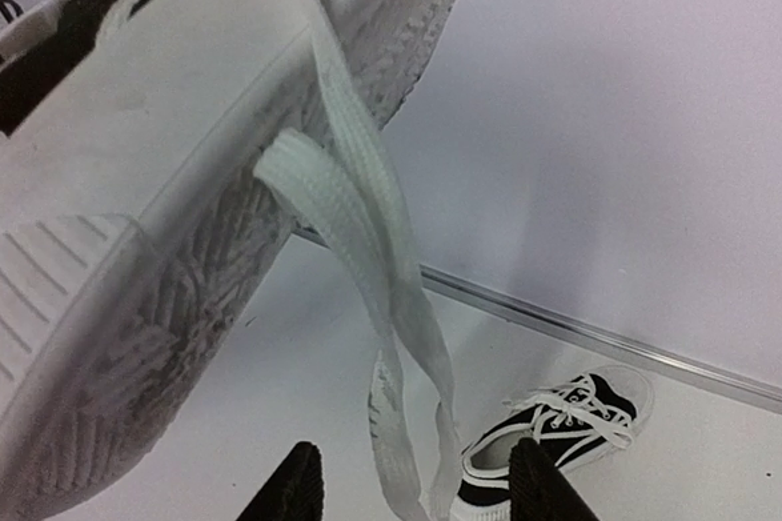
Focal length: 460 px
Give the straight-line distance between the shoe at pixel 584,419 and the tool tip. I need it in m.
0.343 m.
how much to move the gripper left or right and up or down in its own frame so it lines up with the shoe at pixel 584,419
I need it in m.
0.151 m to the right, 0.236 m down.
